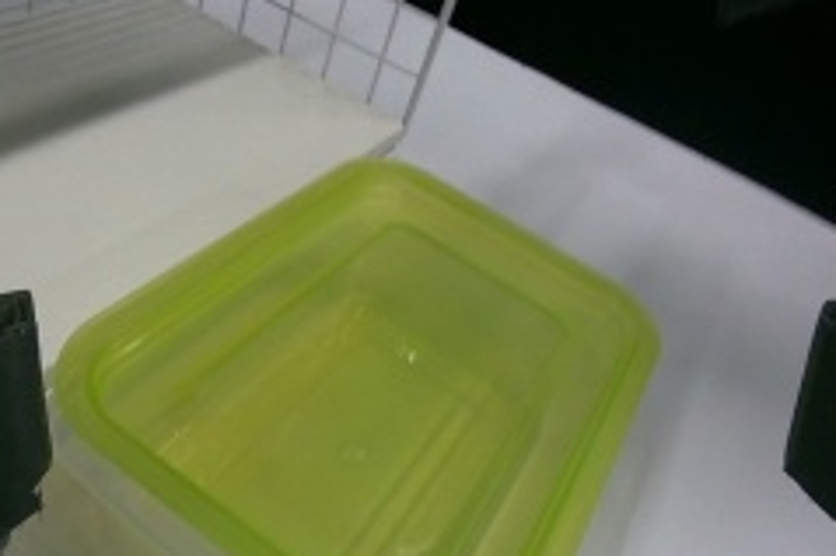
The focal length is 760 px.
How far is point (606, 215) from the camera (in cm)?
37.5
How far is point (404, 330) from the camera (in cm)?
26.3
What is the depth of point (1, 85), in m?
0.281
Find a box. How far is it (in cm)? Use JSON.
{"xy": [358, 403], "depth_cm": 23.5}
